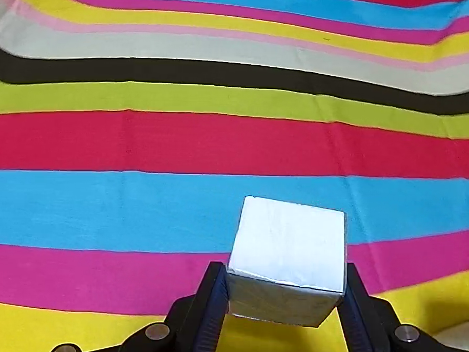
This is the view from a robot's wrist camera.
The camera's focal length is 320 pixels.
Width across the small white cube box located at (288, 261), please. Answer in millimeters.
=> Best guess: 39 mm.
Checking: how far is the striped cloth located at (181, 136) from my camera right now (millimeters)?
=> 254 mm or so.
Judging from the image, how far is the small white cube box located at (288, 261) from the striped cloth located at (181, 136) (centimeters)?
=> The distance is about 18.3 cm.
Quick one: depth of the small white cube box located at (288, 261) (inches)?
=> The camera is 4.1 in from the small white cube box located at (288, 261).
